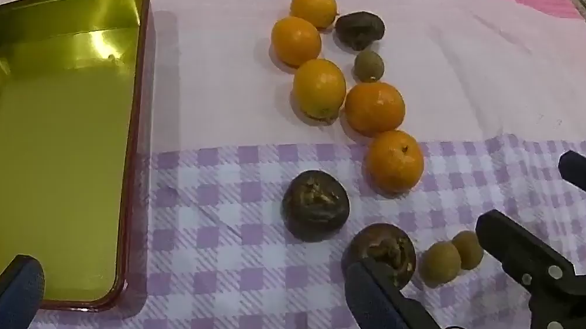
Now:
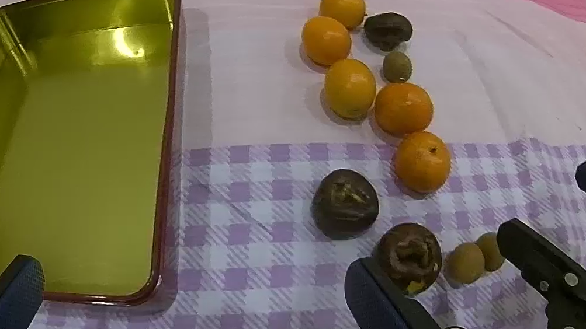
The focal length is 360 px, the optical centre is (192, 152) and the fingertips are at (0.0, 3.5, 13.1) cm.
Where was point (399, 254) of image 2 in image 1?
[372, 255]
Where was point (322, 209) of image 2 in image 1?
[291, 211]
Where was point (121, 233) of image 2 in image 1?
[90, 237]
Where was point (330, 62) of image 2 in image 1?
[300, 63]
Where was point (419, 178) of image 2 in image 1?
[392, 177]
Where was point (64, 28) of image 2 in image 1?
[35, 33]
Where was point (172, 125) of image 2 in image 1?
[137, 129]
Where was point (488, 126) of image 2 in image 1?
[464, 123]
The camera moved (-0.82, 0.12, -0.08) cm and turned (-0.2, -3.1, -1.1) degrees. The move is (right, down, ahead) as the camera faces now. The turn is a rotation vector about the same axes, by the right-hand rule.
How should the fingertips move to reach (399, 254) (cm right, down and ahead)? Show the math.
In image 1: (372, 255)
Lens distortion: too large to triangulate
Depth by eye ≈ 16.1 cm
Right of the camera ≈ 10.9 cm
Down from the camera ≈ 5.4 cm
From the fingertips = (right, down, depth) − fingertips = (10.9, 5.4, 16.1) − (0.0, 3.5, 13.1) = (10.9, 1.9, 3.0) cm
Between the fingers? no
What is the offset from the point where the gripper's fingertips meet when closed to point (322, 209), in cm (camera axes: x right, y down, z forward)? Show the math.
In image 1: (291, 211)
Lens distortion: too large to triangulate
Depth by eye ≈ 19.0 cm
Right of the camera ≈ 7.2 cm
Down from the camera ≈ 3.2 cm
From the fingertips = (right, down, depth) − fingertips = (7.2, 3.2, 19.0) − (0.0, 3.5, 13.1) = (7.2, -0.3, 5.9) cm
Between the fingers? no
